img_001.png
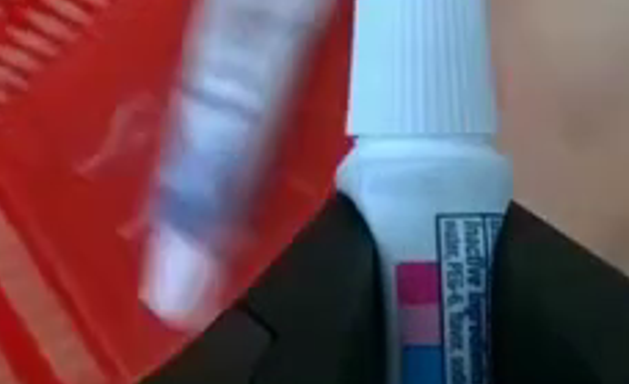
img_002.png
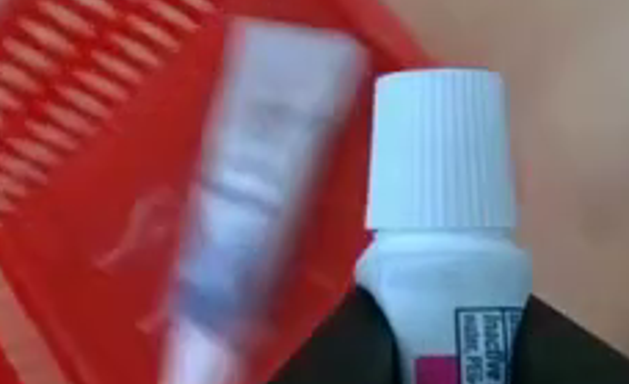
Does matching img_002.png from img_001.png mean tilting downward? no
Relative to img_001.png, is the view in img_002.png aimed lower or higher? higher
